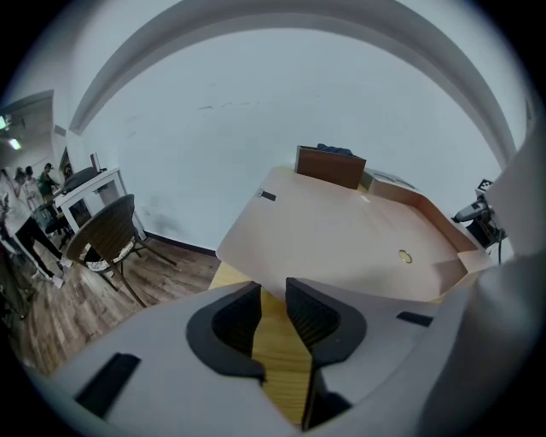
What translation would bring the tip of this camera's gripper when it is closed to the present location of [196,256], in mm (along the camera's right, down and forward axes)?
(-688, 288, 902)

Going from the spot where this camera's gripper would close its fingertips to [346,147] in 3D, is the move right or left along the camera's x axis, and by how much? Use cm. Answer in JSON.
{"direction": "right", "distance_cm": 28.5}

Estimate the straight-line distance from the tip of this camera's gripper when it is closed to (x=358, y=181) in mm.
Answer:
387

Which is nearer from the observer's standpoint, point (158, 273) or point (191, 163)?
point (191, 163)

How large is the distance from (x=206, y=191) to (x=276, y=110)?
52.8 cm

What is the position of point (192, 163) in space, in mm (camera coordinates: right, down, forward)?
(-422, -283, 574)

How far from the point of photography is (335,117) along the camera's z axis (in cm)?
38.7

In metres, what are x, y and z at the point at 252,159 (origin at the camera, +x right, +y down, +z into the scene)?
(-0.091, -0.257, 0.530)

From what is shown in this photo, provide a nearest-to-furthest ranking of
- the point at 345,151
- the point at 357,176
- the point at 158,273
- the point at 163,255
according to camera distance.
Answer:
the point at 357,176 → the point at 345,151 → the point at 158,273 → the point at 163,255

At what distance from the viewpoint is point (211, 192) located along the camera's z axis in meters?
0.66

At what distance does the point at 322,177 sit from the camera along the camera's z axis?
36.1 cm

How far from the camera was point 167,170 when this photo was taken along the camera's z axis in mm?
613

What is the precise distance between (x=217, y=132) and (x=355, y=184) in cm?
58.1

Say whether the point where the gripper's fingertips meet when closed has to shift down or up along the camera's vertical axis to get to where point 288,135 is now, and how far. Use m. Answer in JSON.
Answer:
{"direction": "up", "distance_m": 0.379}

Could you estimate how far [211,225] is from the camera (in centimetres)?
80.3

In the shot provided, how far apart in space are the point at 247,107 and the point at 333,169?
16.12 inches

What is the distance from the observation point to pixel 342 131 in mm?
411

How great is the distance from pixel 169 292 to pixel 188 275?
0.21 meters

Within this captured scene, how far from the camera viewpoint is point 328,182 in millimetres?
361

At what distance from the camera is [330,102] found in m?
0.36

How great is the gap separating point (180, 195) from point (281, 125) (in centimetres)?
70.3

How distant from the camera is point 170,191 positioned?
0.70 m

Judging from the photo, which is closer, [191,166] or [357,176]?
[357,176]

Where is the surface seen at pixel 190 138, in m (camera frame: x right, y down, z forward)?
(-0.402, -0.384, 0.502)

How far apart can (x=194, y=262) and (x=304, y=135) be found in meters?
1.20

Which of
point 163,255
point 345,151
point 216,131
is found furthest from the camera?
point 163,255
